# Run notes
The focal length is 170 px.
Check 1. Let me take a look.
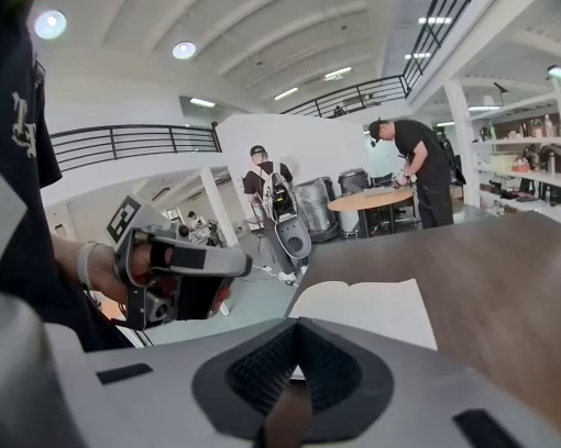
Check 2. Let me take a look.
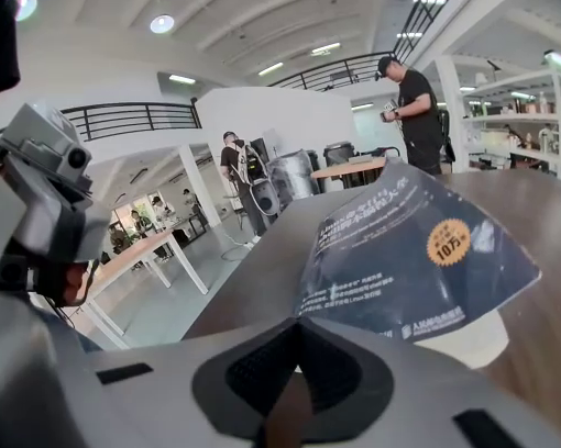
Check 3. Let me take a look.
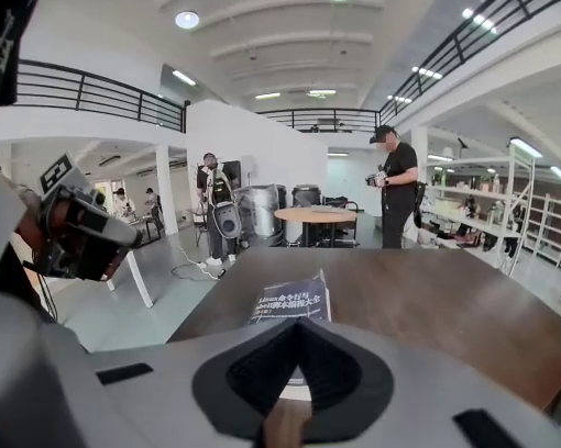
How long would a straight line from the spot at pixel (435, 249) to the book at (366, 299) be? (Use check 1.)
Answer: I'd say 37.3 cm.
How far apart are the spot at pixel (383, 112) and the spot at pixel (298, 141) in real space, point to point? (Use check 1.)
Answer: That's roughly 278.6 cm.
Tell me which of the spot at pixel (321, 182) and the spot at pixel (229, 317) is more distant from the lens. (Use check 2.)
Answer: It's the spot at pixel (321, 182).
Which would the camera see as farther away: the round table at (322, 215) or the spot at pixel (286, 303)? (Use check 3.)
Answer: Probably the round table at (322, 215).
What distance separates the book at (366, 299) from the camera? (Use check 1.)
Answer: I'd say 32.7 cm.
